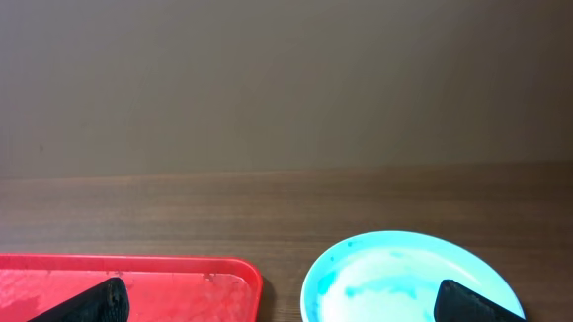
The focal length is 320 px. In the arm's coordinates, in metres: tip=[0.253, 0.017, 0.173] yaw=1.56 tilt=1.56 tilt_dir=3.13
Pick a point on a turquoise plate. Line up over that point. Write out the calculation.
Turquoise plate: at (413, 296)
Spot straight below the gripper: below the image
Error right in the image ~ 0.116 m
Error up in the image ~ 0.160 m
Image right, in the arm's axes = (cos(yaw), sin(yaw)) = (cos(1.56), sin(1.56)) = (0.011, 1.000)
Image up, in the arm's axes = (-sin(yaw), cos(yaw)) = (-1.000, 0.011)
Move = error right * image right + error up * image up = 0.116 * (0.011, 1.000) + 0.160 * (-1.000, 0.011) = (-0.159, 0.118) m
Goal = tip + move = (0.253, 0.017) + (-0.159, 0.118) = (0.094, 0.135) m
Length of the move = sqrt((-0.159)**2 + 0.118**2) = 0.198 m
Lined up to begin with (within 0.02 m)? 0.198 >= 0.02, so no
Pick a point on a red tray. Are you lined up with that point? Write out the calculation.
Red tray: at (117, 265)
Spot straight below the gripper: below the image
Error right in the image ~ -0.214 m
Error up in the image ~ 0.234 m
Image right, in the arm's axes = (cos(yaw), sin(yaw)) = (cos(1.56), sin(1.56)) = (0.011, 1.000)
Image up, in the arm's axes = (-sin(yaw), cos(yaw)) = (-1.000, 0.011)
Move = error right * image right + error up * image up = -0.214 * (0.011, 1.000) + 0.234 * (-1.000, 0.011) = (-0.236, -0.211) m
Goal = tip + move = (0.253, 0.017) + (-0.236, -0.211) = (0.017, -0.194) m
Length of the move = sqrt((-0.236)**2 + (-0.211)**2) = 0.317 m
Lined up (within 0.02 m)? 0.317 >= 0.02, so no
